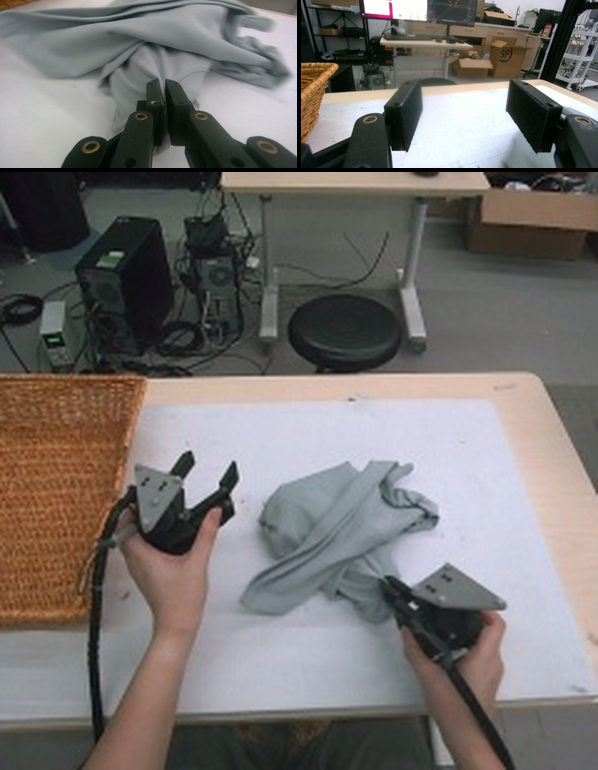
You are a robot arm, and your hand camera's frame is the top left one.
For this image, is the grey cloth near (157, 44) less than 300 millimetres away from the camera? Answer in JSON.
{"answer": true}
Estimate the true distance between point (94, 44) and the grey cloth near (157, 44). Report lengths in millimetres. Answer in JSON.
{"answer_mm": 69}
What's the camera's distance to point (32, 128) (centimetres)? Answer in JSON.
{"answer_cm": 12.7}
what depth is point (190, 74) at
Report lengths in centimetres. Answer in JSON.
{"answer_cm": 15.1}
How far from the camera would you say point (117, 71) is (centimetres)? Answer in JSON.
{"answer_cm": 16.2}
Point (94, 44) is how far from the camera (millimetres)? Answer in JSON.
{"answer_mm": 166}
